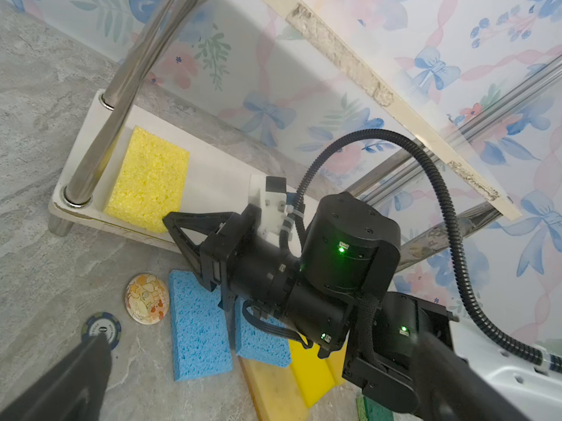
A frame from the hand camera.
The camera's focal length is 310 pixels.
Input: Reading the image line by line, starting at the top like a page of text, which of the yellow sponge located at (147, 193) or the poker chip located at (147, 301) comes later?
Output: the poker chip
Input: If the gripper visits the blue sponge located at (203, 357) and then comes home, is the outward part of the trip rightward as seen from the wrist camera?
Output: no
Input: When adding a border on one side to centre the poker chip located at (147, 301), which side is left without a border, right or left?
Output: right
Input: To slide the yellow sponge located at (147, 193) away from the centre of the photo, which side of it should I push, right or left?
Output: right
